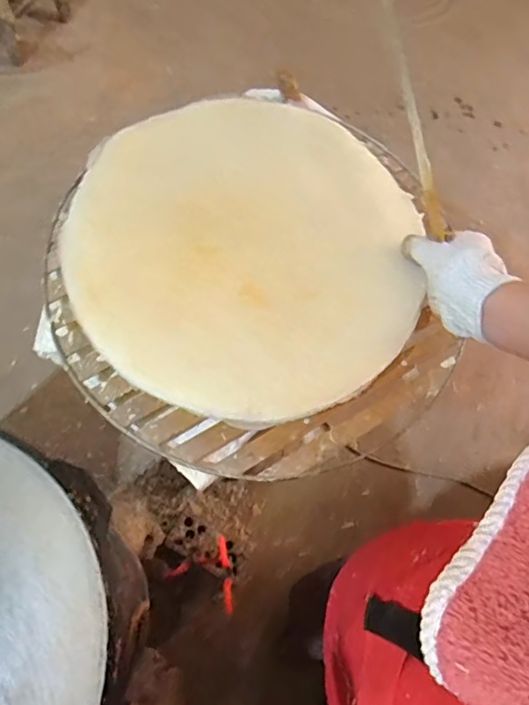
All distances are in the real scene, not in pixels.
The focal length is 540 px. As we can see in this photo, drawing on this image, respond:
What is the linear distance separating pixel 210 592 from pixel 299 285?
999 millimetres

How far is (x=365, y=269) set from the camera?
1.969 ft

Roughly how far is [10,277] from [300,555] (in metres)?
1.175

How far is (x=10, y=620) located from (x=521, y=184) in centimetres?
198.8

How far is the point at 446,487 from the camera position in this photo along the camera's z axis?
139.5 cm

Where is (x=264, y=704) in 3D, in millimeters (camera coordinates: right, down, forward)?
(-1, 826, 1268)

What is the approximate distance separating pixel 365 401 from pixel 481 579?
34.7 centimetres

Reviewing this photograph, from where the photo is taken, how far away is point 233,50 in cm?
197.8

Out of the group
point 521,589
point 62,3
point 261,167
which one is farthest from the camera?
point 62,3

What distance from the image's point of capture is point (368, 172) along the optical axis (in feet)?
2.096

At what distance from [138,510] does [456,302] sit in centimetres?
102.8

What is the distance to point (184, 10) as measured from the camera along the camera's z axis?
1919mm

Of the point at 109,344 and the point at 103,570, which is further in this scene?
the point at 109,344

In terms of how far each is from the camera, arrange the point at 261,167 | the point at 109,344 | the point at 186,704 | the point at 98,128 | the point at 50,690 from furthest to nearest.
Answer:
the point at 98,128
the point at 186,704
the point at 261,167
the point at 109,344
the point at 50,690

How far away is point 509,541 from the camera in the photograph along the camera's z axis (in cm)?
22.6

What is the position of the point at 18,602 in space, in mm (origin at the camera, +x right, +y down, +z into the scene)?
(-195, 199, 429)

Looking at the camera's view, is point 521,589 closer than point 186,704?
Yes

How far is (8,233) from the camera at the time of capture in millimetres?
1660

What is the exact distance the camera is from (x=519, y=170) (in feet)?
6.259

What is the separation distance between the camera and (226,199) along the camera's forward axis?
1.958 ft

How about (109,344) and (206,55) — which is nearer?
(109,344)

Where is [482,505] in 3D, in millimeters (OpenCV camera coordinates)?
(554, 387, 1372)

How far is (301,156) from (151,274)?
0.221m
